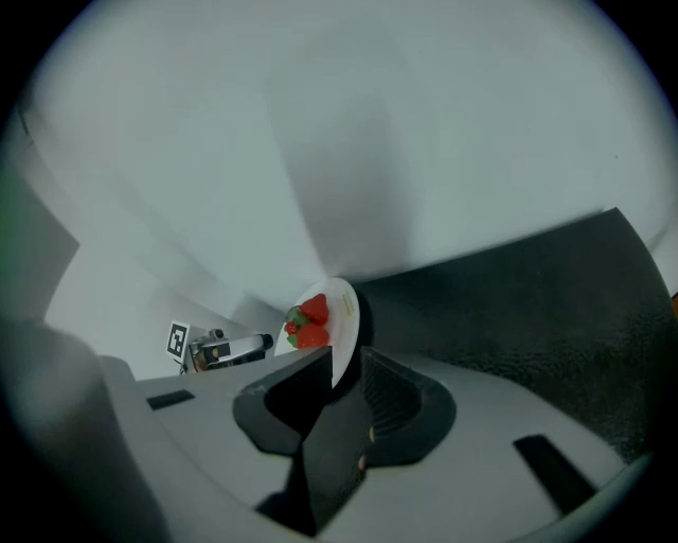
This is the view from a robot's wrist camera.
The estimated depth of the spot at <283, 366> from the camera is 7 centimetres.
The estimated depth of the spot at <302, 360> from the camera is 8 centimetres.
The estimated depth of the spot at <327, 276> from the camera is 25 centimetres.
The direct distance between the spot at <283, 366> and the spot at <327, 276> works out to 19 centimetres.
